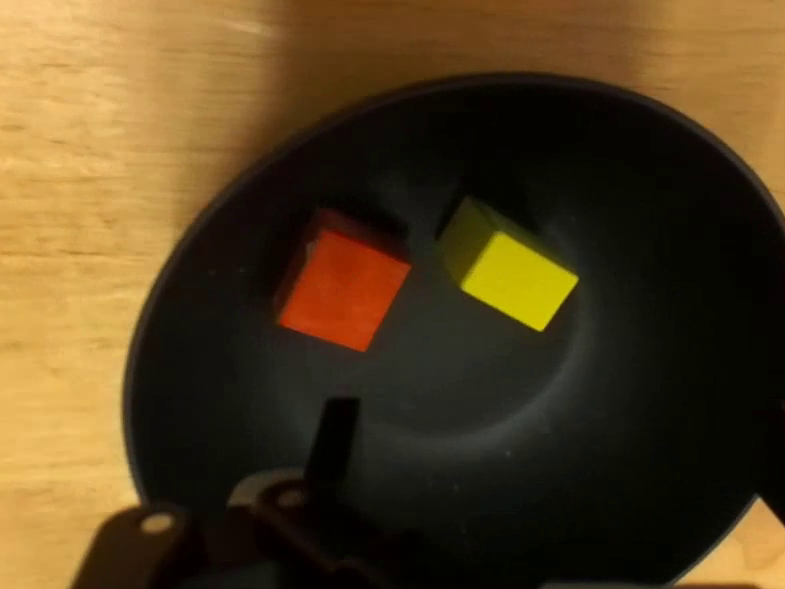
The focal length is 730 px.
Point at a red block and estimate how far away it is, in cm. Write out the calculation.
Location: (347, 288)
Endpoints: (301, 266), (388, 309)
Size in pixels = sqrt((388 - 301)^2 + (309 - 266)^2) = 97 px
Actual size ≈ 2.7 cm
Distance = focal length * actual size / size in pixels = 730 * 2.7 / 97 = 20.3 cm
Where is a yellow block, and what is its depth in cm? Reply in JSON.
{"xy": [514, 278], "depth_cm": 19.3}
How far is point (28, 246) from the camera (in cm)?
20.8
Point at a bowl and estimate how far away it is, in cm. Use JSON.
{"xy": [663, 300], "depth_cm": 21.7}
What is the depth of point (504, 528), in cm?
23.8
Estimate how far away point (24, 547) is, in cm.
25.9
